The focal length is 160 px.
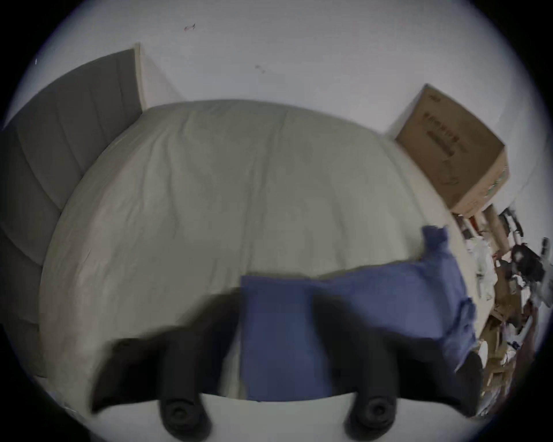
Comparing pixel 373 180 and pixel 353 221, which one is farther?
pixel 373 180

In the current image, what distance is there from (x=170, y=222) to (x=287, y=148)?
33.9 centimetres

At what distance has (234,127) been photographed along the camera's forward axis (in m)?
0.443

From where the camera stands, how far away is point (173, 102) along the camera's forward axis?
56.4cm

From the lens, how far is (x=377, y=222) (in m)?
0.325

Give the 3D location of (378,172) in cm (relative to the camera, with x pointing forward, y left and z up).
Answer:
(45.5, -33.1, 16.0)

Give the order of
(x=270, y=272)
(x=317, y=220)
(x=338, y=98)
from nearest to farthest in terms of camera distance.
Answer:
(x=270, y=272) < (x=317, y=220) < (x=338, y=98)

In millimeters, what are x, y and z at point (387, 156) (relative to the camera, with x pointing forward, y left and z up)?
(569, -481, 281)

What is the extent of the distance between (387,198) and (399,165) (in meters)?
0.336

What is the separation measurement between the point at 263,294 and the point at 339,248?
16.4 cm

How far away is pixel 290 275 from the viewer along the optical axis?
229mm

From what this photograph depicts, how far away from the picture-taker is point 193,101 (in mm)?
571

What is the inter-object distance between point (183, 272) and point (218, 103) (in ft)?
2.320

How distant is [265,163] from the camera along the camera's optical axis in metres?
0.361

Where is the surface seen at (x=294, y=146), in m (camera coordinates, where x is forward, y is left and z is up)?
(0.428, -0.050, 0.213)

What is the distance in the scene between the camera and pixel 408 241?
315 mm

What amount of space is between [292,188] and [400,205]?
33.0cm

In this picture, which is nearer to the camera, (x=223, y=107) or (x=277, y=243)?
(x=277, y=243)

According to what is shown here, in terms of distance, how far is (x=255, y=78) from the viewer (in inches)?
21.95

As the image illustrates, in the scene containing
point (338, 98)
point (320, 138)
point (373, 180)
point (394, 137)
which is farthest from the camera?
point (394, 137)

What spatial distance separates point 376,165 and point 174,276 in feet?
2.089

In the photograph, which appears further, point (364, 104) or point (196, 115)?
point (364, 104)

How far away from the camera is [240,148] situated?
0.378 meters
